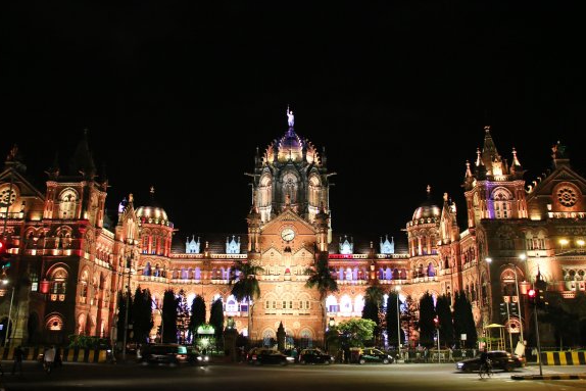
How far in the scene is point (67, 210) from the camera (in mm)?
79651

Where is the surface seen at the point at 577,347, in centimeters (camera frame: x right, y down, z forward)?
(3251, 1739, 6613)

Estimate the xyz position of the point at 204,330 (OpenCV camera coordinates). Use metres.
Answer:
(-11.85, 18.08, 77.42)

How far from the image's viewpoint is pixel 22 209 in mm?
79129

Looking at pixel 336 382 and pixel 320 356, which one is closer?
pixel 336 382

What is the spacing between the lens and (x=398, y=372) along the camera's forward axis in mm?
38359

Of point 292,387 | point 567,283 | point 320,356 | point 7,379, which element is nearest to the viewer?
point 292,387

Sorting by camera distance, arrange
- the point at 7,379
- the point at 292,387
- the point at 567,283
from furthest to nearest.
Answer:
the point at 567,283
the point at 7,379
the point at 292,387

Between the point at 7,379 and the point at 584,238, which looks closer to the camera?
the point at 7,379

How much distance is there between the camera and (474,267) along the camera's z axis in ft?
262

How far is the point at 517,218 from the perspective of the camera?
75.1 m

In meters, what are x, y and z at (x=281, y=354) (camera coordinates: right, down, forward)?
(-1.03, 13.97, 50.65)

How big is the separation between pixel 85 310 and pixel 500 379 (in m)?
60.0

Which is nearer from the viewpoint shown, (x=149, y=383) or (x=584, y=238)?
(x=149, y=383)

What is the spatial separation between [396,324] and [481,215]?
18.4 m

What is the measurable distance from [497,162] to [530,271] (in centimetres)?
1567

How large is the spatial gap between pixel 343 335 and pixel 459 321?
1421 cm

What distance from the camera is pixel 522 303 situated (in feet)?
232

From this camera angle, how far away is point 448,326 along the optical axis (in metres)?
71.0

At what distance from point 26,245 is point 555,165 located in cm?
7201

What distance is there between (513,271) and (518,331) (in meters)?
7.50

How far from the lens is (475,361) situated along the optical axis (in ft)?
127

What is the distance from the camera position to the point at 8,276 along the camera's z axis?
73794mm
